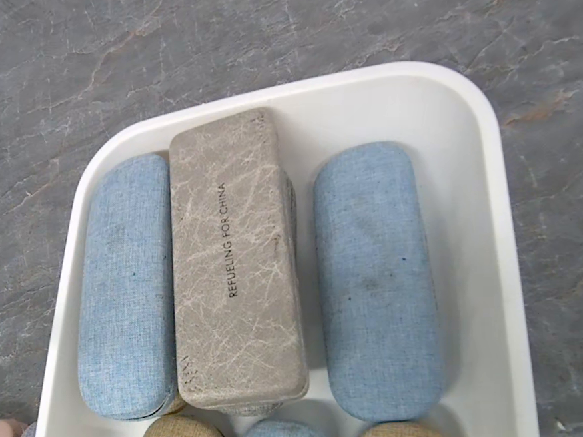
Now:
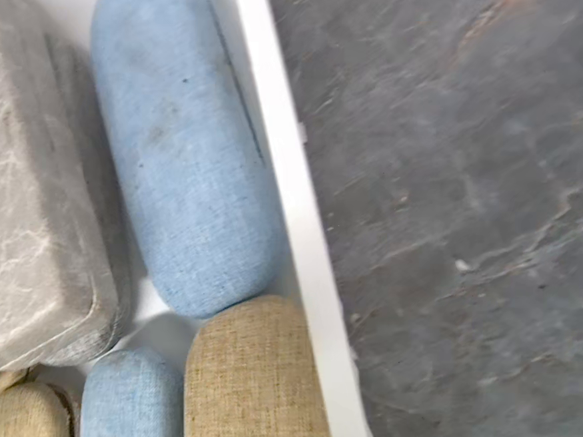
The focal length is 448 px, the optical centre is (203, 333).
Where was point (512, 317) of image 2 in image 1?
out of view
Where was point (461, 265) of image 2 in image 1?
[560, 425]
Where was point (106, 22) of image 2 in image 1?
[339, 186]
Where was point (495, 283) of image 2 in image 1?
out of view
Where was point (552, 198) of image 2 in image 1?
out of view
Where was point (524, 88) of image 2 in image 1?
out of view
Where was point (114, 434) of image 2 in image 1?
out of view
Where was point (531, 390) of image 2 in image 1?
out of view
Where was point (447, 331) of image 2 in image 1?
out of view
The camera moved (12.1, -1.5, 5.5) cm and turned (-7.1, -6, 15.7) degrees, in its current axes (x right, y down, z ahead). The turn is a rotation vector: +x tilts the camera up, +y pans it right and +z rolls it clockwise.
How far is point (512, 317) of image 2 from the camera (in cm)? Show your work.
Same point in image 1: out of view, so can't triangulate
Depth by eye ≈ 15.2 cm
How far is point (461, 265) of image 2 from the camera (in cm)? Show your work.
Same point in image 1: (560, 425)
Lens distortion: small
Corrected for the turn = (560, 425) rotated by (7.1, 6, -15.7) degrees = (647, 260)
Parallax in x = 647 - 461 = 186 px
Pixels from centre = 647 - 203 = 444 px
Depth = (focal length · move right - pixels from centre · move ahead) / parallax = (448 · 12.1 - 444 · 5.5) / 186 = (5420.8 - 2442) / 186 = 2978.8 / 186 = 16.0 cm
